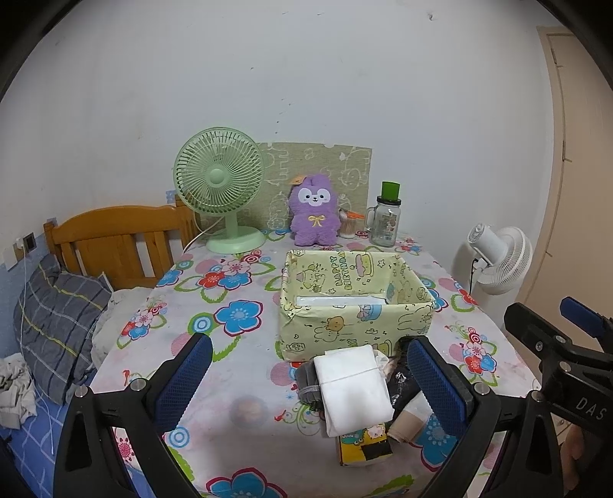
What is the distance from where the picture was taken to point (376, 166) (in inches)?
27.73

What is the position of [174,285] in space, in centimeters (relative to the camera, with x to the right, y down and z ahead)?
(-29.6, 4.0, 45.9)

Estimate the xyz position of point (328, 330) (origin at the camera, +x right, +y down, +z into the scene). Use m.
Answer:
(0.024, 0.074, 0.271)

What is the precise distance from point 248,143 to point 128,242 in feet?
2.115

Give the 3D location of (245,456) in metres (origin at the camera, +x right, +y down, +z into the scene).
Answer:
(-0.066, 0.199, 0.183)

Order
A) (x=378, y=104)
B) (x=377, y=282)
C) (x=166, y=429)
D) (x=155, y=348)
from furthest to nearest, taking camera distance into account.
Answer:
1. (x=378, y=104)
2. (x=377, y=282)
3. (x=155, y=348)
4. (x=166, y=429)

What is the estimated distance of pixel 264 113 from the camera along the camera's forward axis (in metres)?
0.600

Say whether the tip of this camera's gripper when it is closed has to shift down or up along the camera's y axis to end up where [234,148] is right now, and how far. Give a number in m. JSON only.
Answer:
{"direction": "up", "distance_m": 0.298}

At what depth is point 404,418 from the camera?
197mm

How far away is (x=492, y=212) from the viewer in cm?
79.3

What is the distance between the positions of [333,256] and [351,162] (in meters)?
0.447

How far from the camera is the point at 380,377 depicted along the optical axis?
222 millimetres

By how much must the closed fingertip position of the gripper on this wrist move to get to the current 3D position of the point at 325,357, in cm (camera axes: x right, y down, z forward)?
(1.8, 5.8, 10.2)

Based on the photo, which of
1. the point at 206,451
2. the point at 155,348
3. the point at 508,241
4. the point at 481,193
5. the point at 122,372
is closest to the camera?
the point at 206,451

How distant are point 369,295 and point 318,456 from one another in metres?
0.295

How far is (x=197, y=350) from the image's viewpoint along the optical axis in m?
0.092

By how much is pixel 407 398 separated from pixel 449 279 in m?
0.401

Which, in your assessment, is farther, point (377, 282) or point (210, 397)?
point (377, 282)

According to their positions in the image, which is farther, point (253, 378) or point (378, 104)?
point (378, 104)

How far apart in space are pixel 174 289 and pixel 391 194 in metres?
0.603

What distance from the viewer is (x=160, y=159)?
0.621m

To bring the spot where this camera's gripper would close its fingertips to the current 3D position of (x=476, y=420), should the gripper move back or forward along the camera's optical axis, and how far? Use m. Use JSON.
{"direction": "back", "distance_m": 0.083}

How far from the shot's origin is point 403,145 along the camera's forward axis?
670mm

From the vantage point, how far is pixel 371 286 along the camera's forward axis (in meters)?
0.418

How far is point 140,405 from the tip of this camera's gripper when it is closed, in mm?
96

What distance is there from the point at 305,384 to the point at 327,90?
0.759 meters
